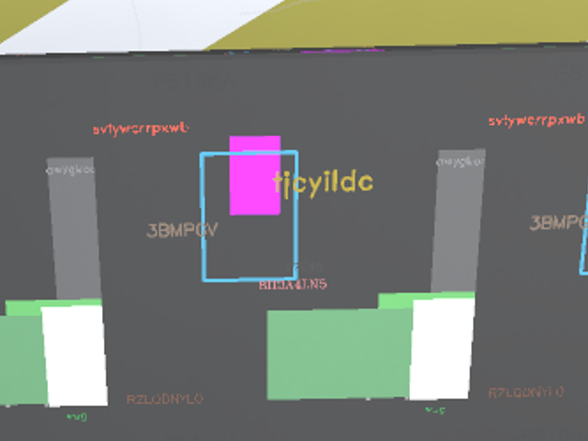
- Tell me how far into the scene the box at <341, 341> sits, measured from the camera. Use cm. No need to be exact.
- Around 14cm
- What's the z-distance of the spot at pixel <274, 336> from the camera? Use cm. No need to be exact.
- Around 14cm
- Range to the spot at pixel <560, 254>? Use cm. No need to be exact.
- Around 14cm
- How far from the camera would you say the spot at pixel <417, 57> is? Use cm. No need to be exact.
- Around 13cm
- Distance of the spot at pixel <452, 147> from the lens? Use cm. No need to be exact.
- Around 13cm
